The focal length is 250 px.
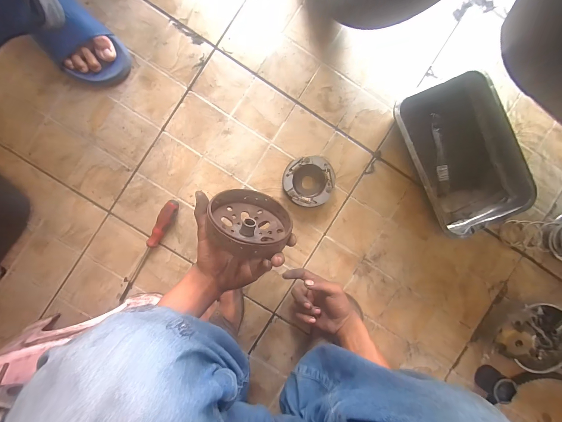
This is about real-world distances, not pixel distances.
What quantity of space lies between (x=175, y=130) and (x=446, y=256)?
0.63 m

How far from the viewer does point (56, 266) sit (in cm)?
51.6

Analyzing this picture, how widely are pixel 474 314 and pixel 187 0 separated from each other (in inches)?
35.73

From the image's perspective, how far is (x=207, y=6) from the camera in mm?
523

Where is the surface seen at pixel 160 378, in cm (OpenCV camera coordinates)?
(-6.9, 9.6, 14.5)

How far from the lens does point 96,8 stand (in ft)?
1.68

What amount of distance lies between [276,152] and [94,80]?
39.0 cm

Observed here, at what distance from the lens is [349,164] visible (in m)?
0.55

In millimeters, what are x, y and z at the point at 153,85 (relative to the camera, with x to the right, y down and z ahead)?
(-262, -258, 521)

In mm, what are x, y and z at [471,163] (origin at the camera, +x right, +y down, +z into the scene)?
(430, -108, 571)

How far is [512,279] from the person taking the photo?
1.869 ft

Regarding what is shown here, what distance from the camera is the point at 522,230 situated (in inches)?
21.25

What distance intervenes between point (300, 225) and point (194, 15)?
19.16 inches

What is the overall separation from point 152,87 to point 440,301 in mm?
766

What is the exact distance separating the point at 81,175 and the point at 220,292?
398mm

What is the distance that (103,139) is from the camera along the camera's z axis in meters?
0.52

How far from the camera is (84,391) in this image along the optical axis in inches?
5.17

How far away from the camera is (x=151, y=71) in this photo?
1.709 feet
